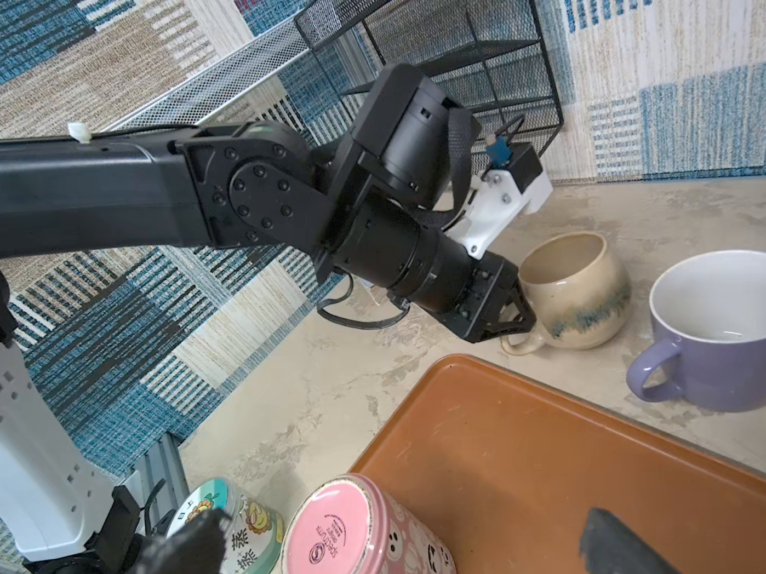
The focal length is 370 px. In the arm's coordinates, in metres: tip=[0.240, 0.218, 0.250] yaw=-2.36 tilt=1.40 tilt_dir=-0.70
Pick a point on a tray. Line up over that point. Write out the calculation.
Tray: pixel (567, 455)
Where the gripper would land: below the picture
Offset right in the picture ≈ 0.045 m
Offset up in the picture ≈ 0.142 m
Picture right, in the arm's axes = (cos(yaw), sin(yaw)) = (cos(-2.36), sin(-2.36)) = (-0.710, -0.704)
Picture up, in the arm's axes = (-sin(yaw), cos(yaw)) = (0.704, -0.710)
Move = offset right × picture right + offset up × picture up = 0.045 × (-0.710, -0.704) + 0.142 × (0.704, -0.710) = (0.068, -0.132) m
New position = tip + move = (0.240, 0.218) + (0.068, -0.132) = (0.308, 0.086) m
Length of the move = √(0.068² + (-0.132)²) = 0.148 m
Lined up before the move (within 0.02 m)? 0.148 ≥ 0.02, so no
